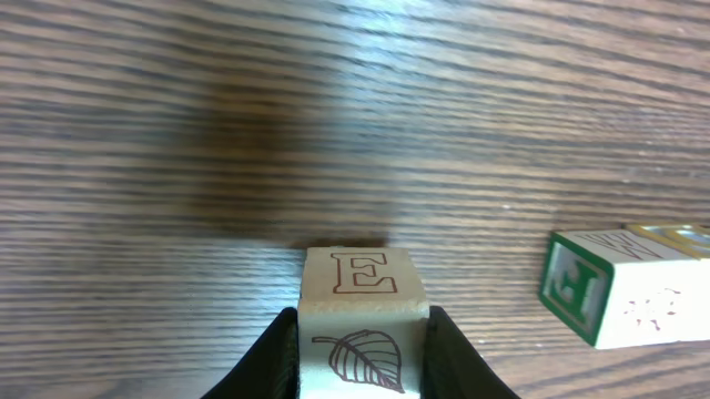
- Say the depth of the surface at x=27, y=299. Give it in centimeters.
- 11 centimeters
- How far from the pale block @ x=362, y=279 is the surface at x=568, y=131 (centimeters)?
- 9 centimeters
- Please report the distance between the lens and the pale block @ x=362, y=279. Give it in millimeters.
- 93 millimeters
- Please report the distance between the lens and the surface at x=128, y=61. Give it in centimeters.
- 9 centimeters
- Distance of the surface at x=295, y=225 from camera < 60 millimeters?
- no
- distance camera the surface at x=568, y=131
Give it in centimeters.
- 12 centimeters
